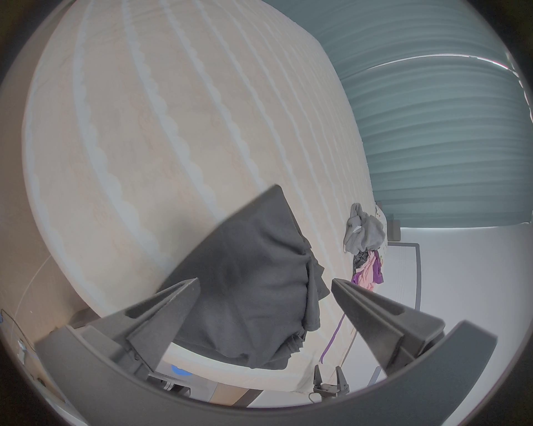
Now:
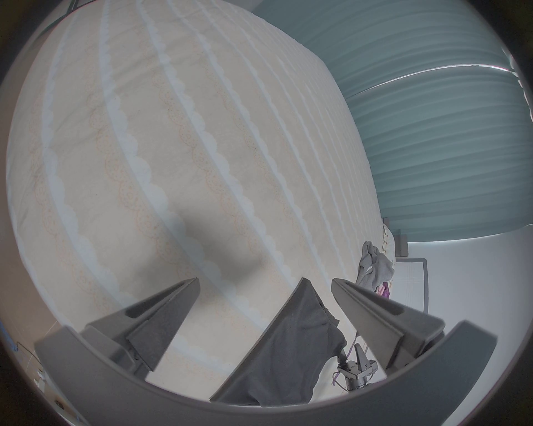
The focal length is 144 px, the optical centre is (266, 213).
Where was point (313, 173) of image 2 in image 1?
[290, 103]
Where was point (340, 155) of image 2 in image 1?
[325, 110]
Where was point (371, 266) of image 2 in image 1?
[359, 226]
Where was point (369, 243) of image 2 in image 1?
[358, 205]
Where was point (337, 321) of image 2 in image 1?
[322, 269]
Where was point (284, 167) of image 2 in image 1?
[257, 85]
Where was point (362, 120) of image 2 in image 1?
[357, 101]
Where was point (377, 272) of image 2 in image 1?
[366, 232]
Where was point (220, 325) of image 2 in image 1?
[162, 187]
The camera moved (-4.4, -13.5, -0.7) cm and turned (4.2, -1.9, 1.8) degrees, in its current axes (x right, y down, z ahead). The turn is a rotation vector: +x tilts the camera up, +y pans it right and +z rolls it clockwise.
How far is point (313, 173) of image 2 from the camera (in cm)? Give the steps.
Same point in image 1: (290, 103)
Lens distortion: too large to triangulate
Estimated depth ≈ 28.4 cm
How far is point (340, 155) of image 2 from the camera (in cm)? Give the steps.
Same point in image 1: (325, 110)
Lens distortion: too large to triangulate
Estimated depth ≈ 43.3 cm
